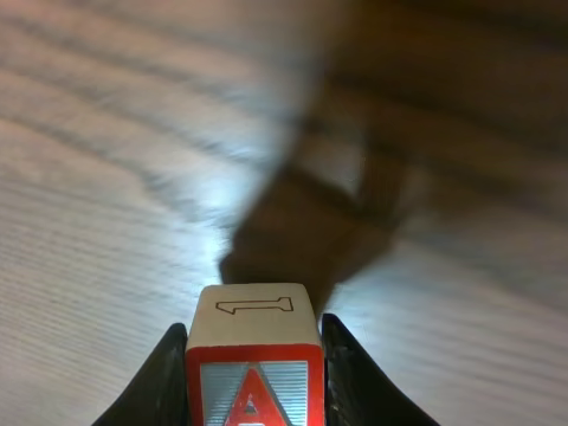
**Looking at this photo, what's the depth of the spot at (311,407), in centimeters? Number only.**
8.3

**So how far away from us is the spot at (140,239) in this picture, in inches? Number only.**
4.5

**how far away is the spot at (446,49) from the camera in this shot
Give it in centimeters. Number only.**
7.8

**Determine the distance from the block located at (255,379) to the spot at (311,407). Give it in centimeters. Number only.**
1.4

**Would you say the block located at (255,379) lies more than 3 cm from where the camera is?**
yes

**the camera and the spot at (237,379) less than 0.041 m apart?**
no

